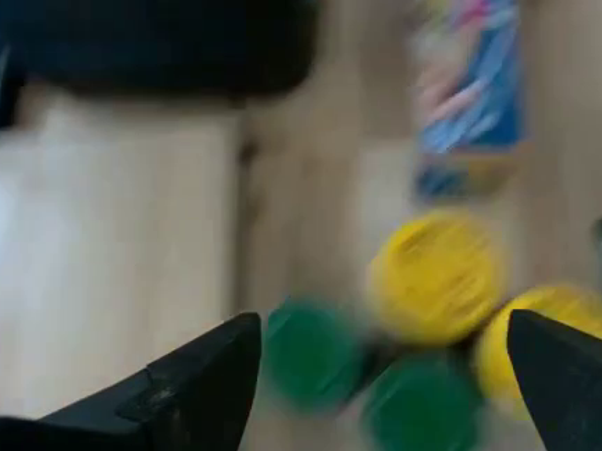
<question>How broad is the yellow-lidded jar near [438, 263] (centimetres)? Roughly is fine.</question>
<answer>6 cm</answer>
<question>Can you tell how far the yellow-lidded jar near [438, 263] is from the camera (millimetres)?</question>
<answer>193 mm</answer>
